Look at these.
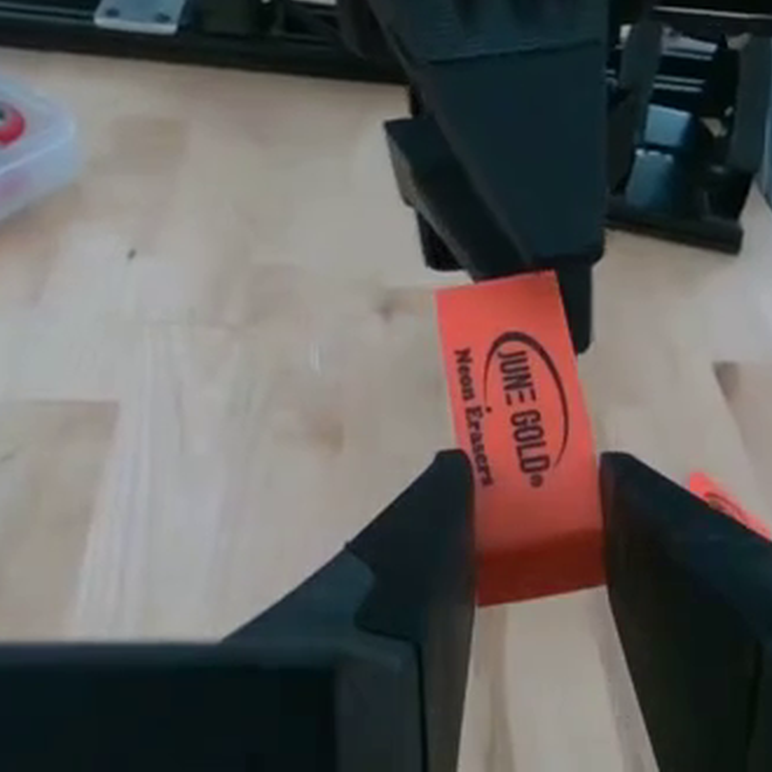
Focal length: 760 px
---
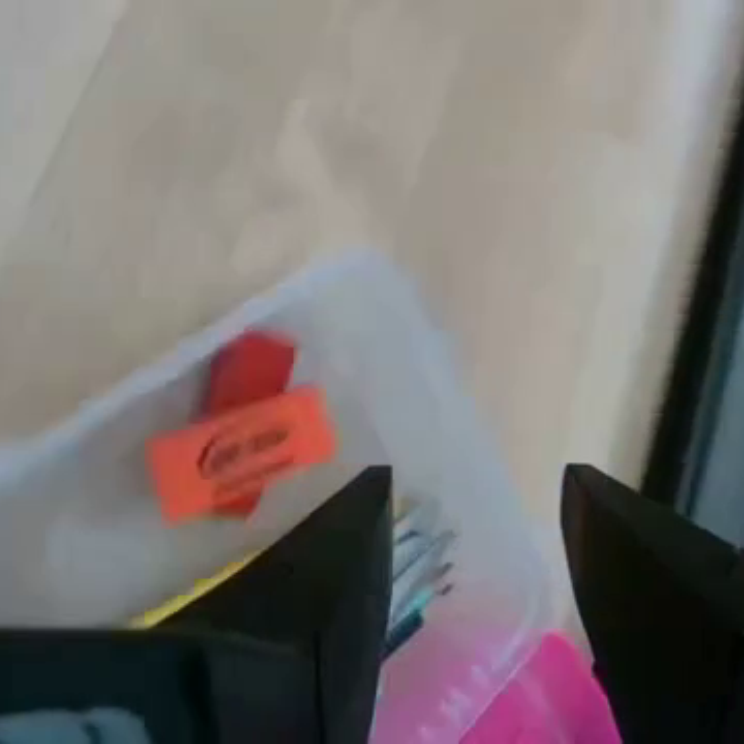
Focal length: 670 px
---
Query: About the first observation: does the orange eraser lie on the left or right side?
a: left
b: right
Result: b
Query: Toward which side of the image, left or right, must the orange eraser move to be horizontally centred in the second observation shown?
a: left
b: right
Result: b
